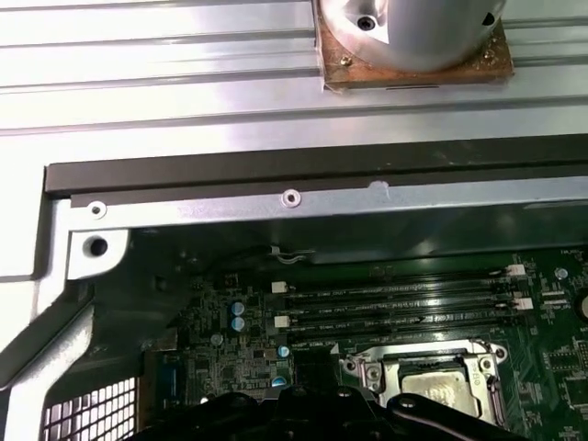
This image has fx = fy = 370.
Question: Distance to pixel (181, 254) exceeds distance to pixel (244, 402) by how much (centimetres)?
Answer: 6.2 centimetres

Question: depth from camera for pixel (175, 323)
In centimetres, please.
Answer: 22.8 centimetres

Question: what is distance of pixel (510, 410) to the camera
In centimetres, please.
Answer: 21.8 centimetres

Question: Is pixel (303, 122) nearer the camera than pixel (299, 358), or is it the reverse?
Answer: Pixel (299, 358)

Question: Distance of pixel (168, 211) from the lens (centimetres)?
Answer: 9.3 centimetres

